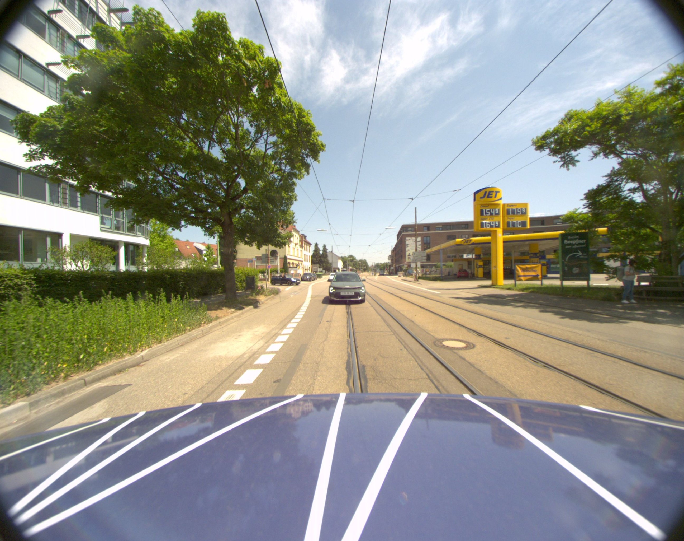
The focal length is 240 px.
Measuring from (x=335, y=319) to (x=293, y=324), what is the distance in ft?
4.81

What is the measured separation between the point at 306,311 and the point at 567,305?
11349 millimetres

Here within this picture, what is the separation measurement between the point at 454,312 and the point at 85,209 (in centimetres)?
2329

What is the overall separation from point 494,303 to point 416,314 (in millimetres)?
5618

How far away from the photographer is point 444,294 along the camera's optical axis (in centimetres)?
1650

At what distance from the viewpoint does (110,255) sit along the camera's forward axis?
13.7 metres

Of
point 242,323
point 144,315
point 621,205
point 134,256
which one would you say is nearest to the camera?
point 144,315

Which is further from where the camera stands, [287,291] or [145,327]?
[287,291]

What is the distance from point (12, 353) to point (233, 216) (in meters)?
8.94

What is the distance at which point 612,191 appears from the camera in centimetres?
1324

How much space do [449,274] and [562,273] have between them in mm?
39150

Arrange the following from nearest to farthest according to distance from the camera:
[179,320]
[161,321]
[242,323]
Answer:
[161,321], [179,320], [242,323]

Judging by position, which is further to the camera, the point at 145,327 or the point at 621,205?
the point at 621,205

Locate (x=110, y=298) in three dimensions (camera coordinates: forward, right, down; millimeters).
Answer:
(9279, -8987, 963)

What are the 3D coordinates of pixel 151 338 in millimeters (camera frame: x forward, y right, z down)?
(5420, -4342, 1475)

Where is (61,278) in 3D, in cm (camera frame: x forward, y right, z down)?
(755, -887, 17)

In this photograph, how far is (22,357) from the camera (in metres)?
3.23

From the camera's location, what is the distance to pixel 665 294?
992 cm

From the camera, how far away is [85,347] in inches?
162

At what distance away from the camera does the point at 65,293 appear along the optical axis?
7.57m

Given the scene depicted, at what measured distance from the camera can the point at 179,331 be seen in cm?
641

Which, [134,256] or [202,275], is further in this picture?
[134,256]

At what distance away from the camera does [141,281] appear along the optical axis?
34.2 ft
